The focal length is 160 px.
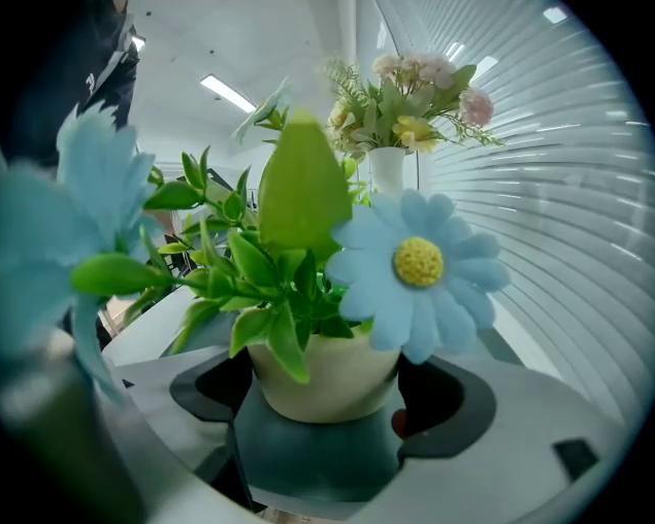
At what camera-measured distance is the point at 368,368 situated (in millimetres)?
61

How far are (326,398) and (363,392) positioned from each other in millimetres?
18

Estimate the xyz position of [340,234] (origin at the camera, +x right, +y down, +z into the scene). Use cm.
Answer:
(0.5, -1.1, 6.1)

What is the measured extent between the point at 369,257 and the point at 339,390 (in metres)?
0.061

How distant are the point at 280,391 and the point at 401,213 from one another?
105 millimetres

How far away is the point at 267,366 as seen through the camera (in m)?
0.063

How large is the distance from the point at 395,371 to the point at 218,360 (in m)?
0.089

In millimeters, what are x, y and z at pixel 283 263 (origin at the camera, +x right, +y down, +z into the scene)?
(-19, 1, 65)

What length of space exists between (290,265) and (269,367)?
5.0 cm

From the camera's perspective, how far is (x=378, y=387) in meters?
0.063

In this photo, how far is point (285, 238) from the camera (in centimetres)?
6.4

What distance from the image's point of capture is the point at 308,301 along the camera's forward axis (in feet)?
0.219

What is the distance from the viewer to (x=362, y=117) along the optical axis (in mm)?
148

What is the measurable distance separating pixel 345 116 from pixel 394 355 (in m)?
0.250

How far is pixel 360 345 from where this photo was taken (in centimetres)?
6.1

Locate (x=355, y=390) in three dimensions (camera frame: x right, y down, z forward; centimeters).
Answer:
(1.3, 5.9, 5.9)

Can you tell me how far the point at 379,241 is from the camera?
6.2cm

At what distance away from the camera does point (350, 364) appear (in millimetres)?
59
